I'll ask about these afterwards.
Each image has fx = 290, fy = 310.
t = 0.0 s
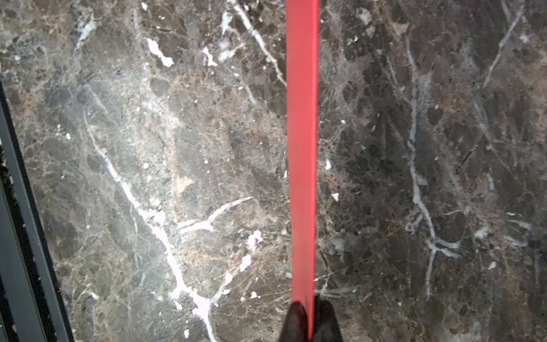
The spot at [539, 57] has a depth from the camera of ten inches.
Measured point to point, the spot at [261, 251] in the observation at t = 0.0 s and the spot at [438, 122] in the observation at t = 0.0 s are eight inches apart.
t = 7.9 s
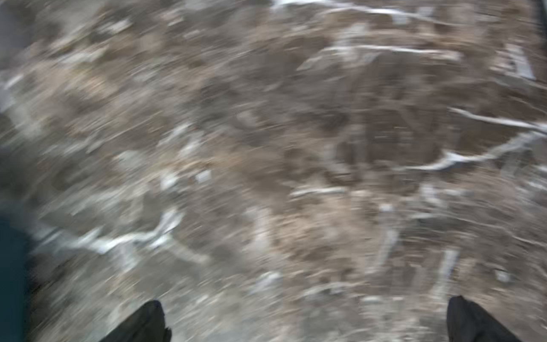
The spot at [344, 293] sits ten inches from the camera.
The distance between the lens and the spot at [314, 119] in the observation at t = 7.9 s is eleven inches.
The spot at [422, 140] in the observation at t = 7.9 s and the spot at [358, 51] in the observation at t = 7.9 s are four inches apart.
